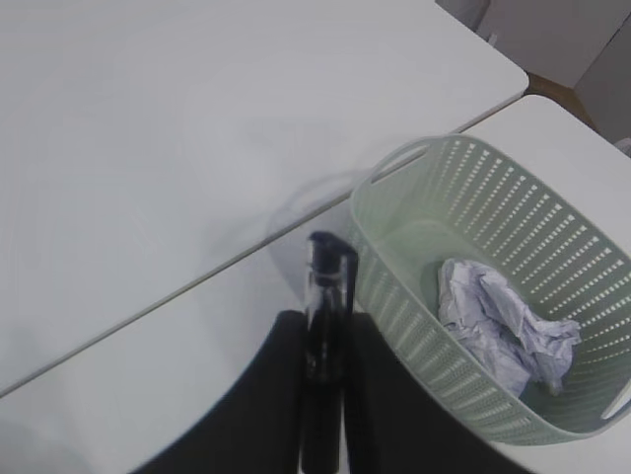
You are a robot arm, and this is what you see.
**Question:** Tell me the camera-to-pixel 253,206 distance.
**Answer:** 17.0 inches

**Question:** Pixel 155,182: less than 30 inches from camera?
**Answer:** Yes

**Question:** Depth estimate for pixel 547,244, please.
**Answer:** 15.4 inches

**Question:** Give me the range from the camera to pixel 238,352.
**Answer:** 13.9 inches

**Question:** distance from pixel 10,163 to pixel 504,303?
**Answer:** 16.2 inches

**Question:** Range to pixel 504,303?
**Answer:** 13.7 inches

